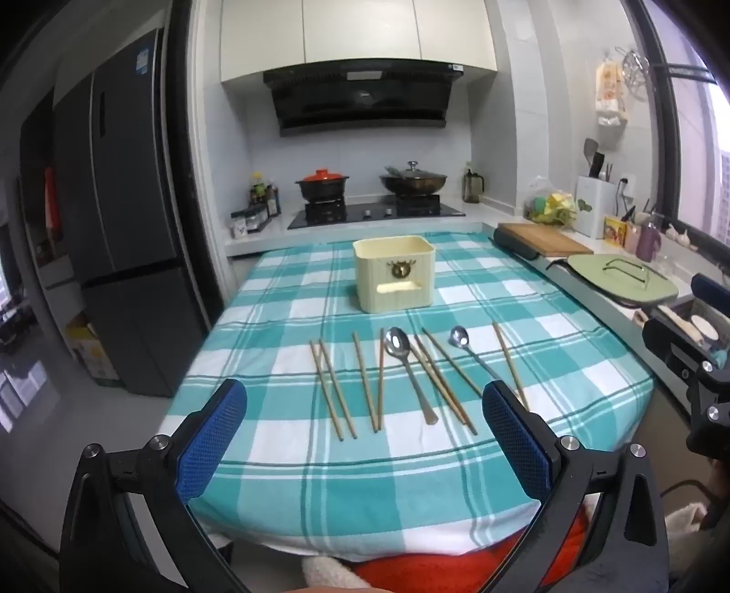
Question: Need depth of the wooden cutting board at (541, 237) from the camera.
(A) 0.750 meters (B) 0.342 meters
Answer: (A) 0.750 meters

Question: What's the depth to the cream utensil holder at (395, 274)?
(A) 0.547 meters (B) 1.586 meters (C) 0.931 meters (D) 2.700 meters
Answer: (A) 0.547 meters

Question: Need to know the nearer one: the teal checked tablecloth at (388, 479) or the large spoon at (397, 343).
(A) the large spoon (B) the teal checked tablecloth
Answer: (B) the teal checked tablecloth

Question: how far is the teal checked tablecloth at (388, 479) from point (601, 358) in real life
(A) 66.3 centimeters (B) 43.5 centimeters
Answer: (B) 43.5 centimeters

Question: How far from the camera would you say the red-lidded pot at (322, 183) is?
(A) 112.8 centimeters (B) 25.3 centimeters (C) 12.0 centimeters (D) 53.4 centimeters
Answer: (A) 112.8 centimeters

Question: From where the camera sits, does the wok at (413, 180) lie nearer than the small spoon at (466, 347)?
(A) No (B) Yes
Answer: (A) No

